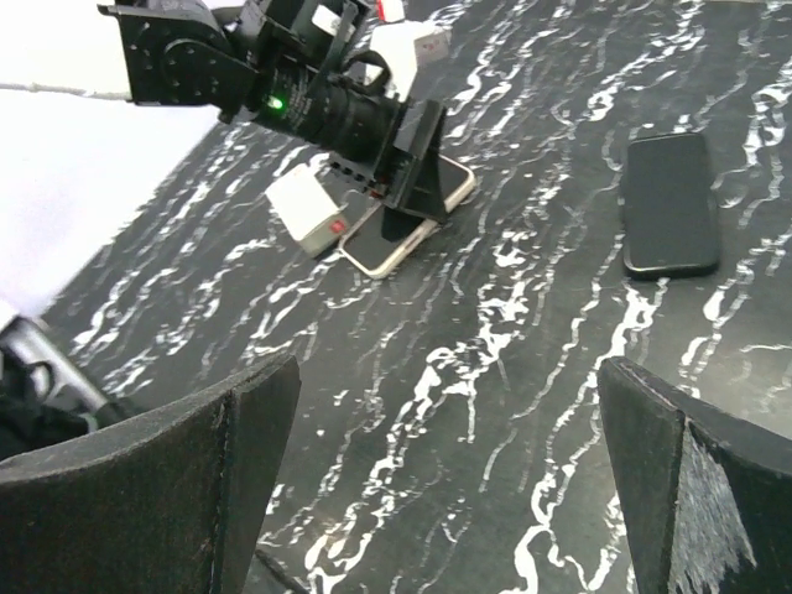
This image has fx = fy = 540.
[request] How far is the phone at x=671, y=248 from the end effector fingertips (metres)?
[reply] 0.337m
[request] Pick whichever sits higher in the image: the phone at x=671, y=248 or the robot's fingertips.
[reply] the phone at x=671, y=248
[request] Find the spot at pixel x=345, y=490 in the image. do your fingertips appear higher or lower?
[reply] higher
